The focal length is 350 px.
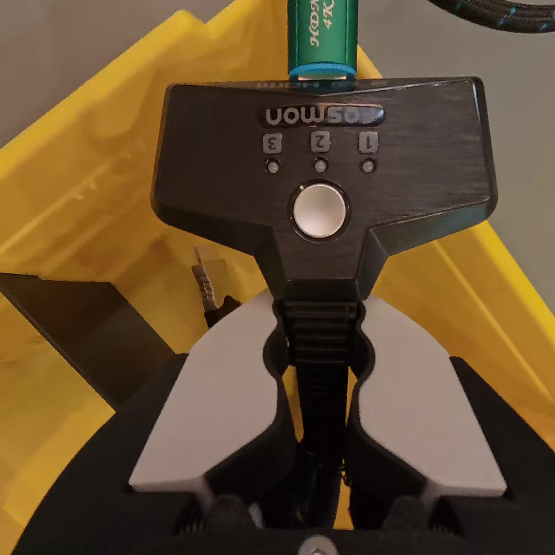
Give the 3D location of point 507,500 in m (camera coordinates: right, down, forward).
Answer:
(0.041, 0.039, 0.052)

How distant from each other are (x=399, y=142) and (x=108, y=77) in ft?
0.276

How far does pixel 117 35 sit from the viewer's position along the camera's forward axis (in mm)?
223

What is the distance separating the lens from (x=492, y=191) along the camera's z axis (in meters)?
0.093

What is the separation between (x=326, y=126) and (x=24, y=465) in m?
0.249

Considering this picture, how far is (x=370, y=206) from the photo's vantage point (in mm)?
96

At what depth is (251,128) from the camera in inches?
4.11

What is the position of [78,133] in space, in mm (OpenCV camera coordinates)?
(-58, -42, 118)

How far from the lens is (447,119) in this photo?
0.314ft

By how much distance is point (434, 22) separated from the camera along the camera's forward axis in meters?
0.218

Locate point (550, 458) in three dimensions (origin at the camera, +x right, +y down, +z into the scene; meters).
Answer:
(0.053, 0.035, 0.057)

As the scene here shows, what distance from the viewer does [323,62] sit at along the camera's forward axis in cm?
10.3

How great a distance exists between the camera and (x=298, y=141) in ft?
0.331

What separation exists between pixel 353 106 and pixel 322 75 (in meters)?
0.015

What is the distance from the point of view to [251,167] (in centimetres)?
10.4

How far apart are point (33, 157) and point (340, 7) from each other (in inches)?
3.80

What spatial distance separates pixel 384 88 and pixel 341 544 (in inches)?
4.19
